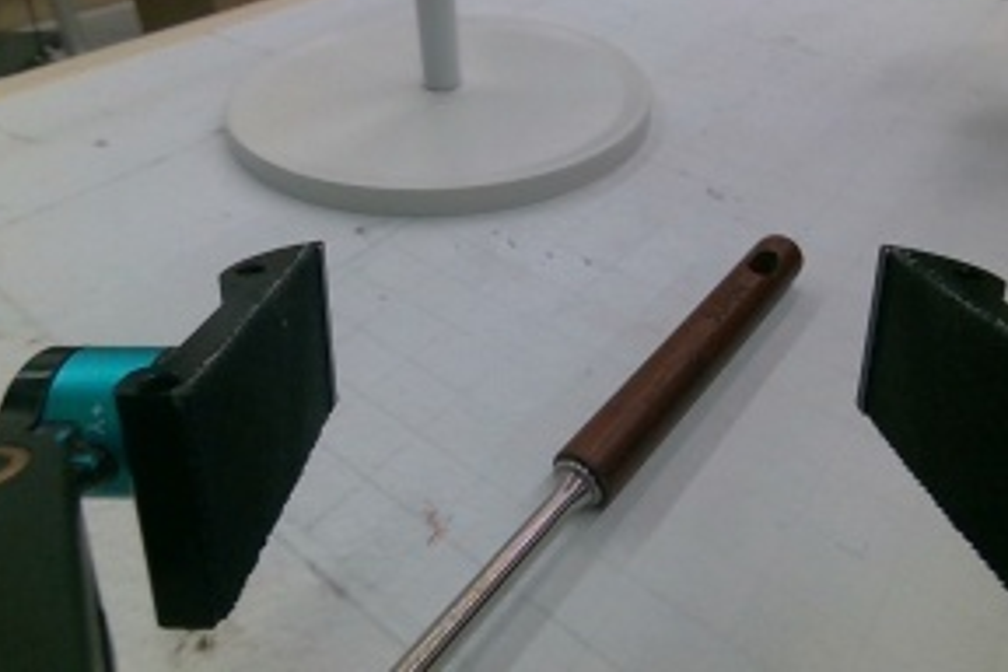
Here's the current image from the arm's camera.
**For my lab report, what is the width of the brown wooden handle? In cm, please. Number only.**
1.6

